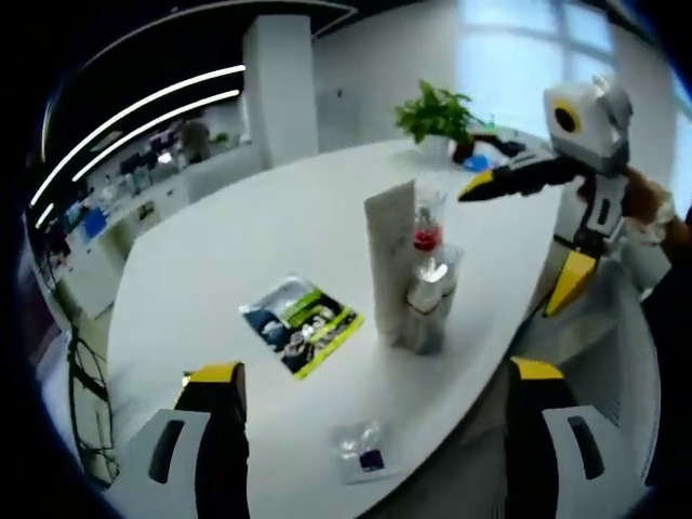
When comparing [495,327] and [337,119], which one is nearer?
[495,327]

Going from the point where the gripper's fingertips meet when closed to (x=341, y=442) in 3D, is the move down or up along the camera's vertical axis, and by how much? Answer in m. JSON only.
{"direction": "down", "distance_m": 0.123}

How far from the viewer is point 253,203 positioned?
2.156 ft

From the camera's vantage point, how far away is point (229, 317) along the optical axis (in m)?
0.31

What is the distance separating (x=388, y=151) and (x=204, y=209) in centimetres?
92.2

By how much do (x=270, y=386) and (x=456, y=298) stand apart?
275 mm

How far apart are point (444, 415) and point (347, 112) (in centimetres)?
332.2

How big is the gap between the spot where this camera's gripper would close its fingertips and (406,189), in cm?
12.2

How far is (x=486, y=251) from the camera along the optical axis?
399 millimetres

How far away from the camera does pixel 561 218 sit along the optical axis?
1.53 meters

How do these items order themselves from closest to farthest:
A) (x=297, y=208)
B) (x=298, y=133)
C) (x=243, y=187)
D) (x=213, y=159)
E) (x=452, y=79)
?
(x=297, y=208) < (x=243, y=187) < (x=213, y=159) < (x=452, y=79) < (x=298, y=133)

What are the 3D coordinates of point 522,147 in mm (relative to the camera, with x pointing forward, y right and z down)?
(1038, 957, -734)

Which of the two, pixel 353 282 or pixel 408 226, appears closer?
pixel 408 226

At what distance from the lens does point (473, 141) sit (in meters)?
0.83

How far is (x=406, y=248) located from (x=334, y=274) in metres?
0.20

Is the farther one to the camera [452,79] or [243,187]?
[452,79]

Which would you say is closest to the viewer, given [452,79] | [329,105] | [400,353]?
[400,353]

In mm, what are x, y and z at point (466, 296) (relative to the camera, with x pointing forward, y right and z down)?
(316, 146, 45)

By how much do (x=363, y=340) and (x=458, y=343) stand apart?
0.12 meters

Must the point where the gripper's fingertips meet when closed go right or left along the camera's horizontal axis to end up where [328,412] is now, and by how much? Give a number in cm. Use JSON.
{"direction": "left", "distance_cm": 3.9}

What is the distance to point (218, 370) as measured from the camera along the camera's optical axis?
3.24 inches

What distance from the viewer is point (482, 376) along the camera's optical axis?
21.8cm

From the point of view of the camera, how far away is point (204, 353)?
0.827 feet

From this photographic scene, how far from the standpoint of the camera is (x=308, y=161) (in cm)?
103.8

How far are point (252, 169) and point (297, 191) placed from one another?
1.899 feet

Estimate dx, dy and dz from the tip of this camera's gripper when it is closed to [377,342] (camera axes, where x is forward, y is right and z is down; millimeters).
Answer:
(146, 15, 42)

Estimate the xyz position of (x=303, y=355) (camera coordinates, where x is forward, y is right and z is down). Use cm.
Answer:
(25.8, -7.9, 10.8)
